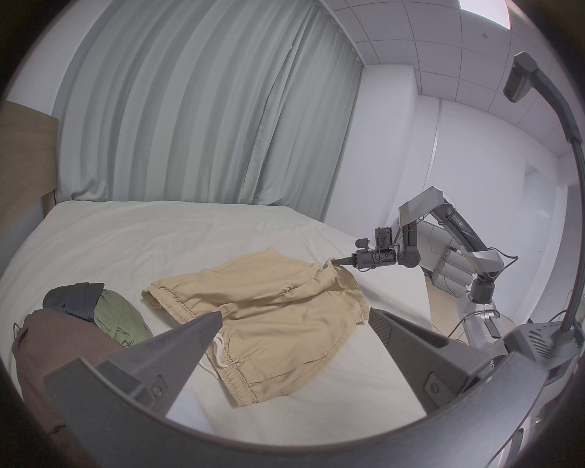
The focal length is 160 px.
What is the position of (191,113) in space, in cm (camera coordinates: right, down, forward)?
(-65.1, -78.1, 75.4)

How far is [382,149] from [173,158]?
2267 mm

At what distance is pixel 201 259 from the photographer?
0.44 meters

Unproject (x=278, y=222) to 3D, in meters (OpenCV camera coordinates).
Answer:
(-0.091, -0.079, 1.067)

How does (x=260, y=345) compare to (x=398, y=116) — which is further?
(x=398, y=116)

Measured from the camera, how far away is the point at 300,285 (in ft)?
1.29

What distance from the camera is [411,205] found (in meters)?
0.41

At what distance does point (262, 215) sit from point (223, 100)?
0.90 metres

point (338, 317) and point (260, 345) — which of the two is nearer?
point (260, 345)

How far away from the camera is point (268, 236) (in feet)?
2.57

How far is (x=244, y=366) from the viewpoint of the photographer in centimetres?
19.7

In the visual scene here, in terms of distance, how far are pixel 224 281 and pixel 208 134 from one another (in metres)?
1.07

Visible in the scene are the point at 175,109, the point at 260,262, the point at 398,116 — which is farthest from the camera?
the point at 398,116

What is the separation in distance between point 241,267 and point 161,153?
951 millimetres

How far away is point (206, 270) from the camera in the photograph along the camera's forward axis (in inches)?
14.53

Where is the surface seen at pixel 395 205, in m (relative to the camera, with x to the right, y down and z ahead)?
(1.608, -0.447, 2.171)

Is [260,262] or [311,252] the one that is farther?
[311,252]

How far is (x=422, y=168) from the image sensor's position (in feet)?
6.24

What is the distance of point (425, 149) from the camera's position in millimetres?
1804

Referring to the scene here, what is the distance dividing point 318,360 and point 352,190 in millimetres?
2160

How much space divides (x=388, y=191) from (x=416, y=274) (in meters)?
1.41

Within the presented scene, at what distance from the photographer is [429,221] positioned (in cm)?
184.2

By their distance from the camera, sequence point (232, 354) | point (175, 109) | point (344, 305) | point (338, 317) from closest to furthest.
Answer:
point (232, 354), point (338, 317), point (344, 305), point (175, 109)
